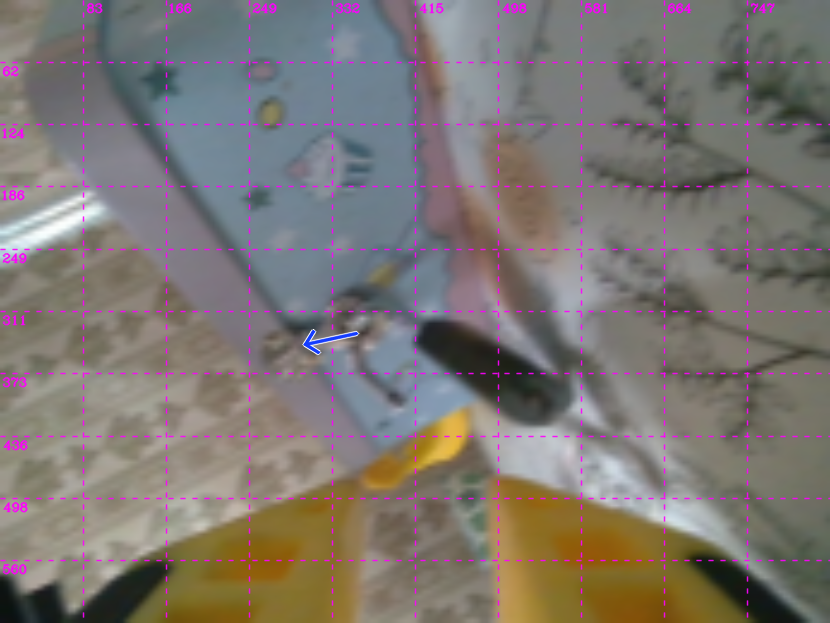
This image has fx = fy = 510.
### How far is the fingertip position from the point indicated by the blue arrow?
6.7 centimeters

